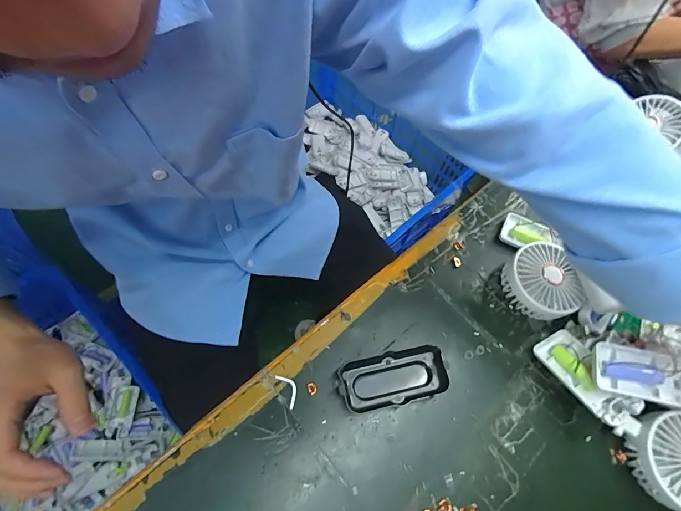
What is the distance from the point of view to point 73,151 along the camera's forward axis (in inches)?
9.77

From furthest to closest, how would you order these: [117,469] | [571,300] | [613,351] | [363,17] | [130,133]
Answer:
[117,469], [571,300], [613,351], [130,133], [363,17]

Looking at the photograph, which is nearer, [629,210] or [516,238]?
[629,210]

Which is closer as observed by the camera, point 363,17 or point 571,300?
point 363,17

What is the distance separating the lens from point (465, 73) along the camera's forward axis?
0.663 feet

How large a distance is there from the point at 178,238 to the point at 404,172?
0.76 m

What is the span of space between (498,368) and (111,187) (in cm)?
41.5

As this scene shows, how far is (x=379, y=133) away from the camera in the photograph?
1.09 meters

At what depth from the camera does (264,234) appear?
519mm

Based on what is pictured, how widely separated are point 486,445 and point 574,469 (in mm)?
88

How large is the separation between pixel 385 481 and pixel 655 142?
33.9cm

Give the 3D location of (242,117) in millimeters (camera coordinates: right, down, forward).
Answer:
(-77, -110, 278)

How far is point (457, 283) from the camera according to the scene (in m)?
0.41

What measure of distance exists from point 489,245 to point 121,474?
79.3 cm

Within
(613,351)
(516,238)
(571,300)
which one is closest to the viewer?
(613,351)

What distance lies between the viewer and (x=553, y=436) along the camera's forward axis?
33.3 centimetres

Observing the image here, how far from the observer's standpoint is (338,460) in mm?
320

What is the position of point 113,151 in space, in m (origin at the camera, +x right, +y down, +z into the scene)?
(-0.166, -0.076, 0.258)

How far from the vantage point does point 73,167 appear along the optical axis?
10.18 inches

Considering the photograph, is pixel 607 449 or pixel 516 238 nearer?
pixel 607 449

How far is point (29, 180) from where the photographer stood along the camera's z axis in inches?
10.29

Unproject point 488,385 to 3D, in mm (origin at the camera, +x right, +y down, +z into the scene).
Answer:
(159, 140, 354)
